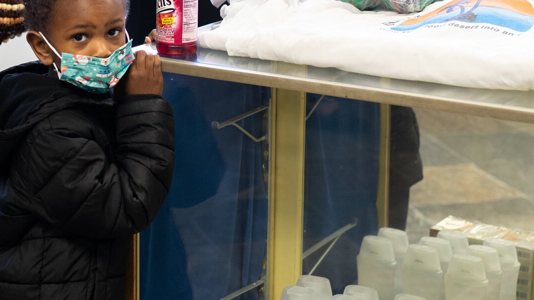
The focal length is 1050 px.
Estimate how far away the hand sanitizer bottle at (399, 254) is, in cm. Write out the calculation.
Edges: (383, 227), (402, 292)
Physical size ~ 11.7 cm
Size in the image = sqrt((402 - 383)**2 + (292 - 227)**2) = 68 px
Distance = focal length * physical size / size in the image = 1050 * 11.7 / 68 = 180.7 cm
